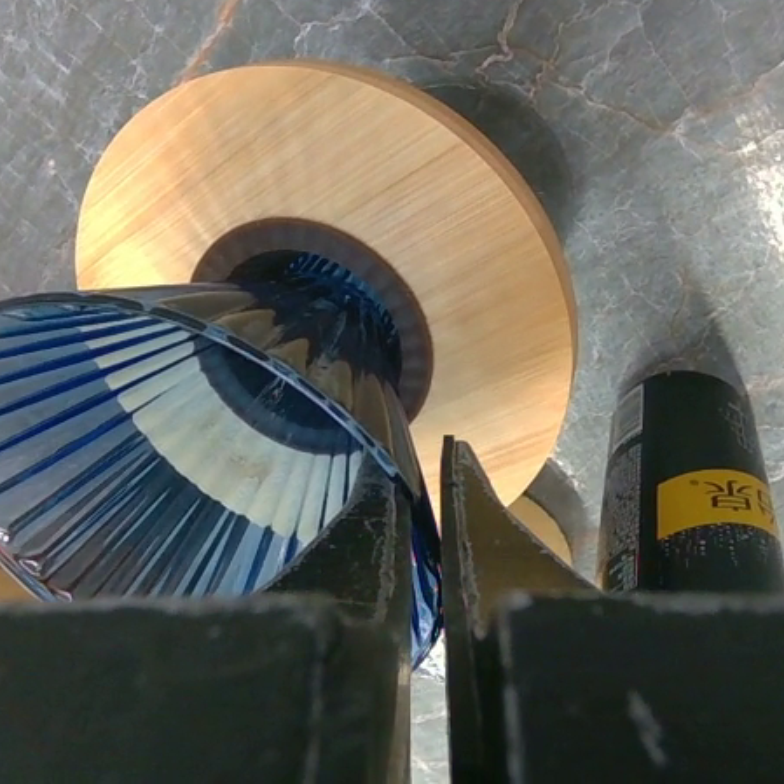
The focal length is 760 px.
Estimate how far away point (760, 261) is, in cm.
27.4
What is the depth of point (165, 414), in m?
0.17
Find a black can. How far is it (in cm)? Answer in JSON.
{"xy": [688, 529], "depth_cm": 21.5}
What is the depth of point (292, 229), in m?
0.16
